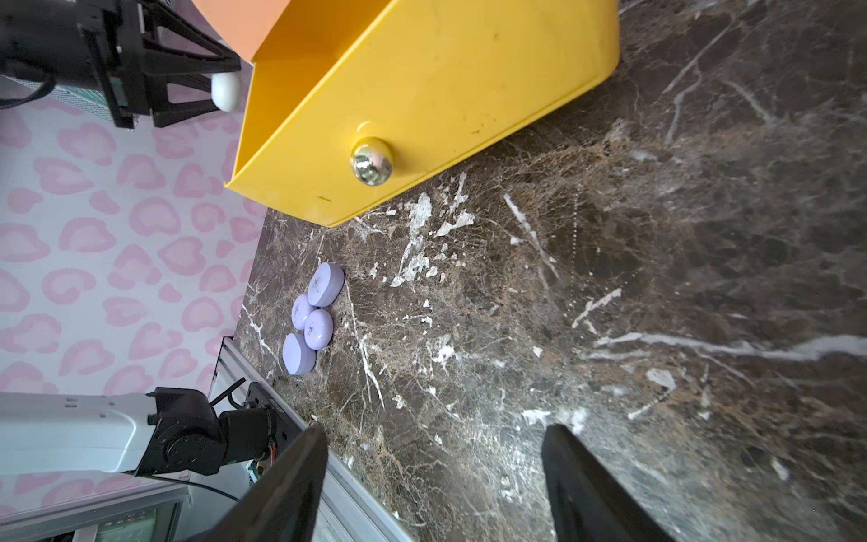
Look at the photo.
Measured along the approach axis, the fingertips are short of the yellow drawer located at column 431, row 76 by 84 mm.
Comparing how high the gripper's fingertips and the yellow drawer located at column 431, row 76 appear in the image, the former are lower.
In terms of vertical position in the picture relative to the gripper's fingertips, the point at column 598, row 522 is further down.
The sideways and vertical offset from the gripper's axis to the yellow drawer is 1 mm to the left and 99 mm up.
